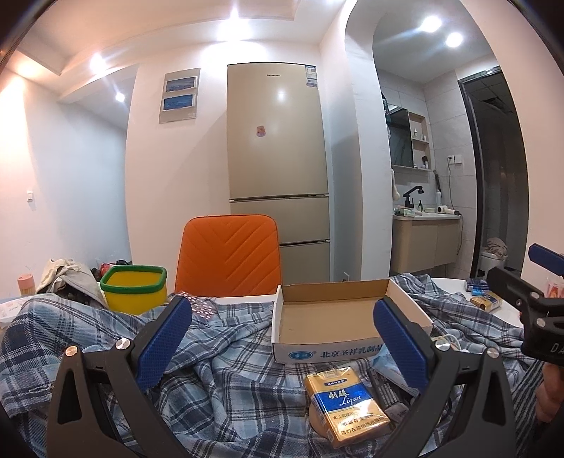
What depth does the camera see pixel <460, 231> at?
Answer:
Around 144 cm
What depth does the camera see pixel <311, 344> at?
Answer:
Around 25 cm
What depth does the camera see pixel <410, 84> at?
Answer:
Around 160 cm
What depth does the camera see pixel <460, 297> at?
Answer:
Around 32 cm
What depth does the camera see pixel <451, 205> at?
Answer:
Around 161 cm
What depth does the camera see pixel <345, 195> at?
Answer:
Around 146 cm
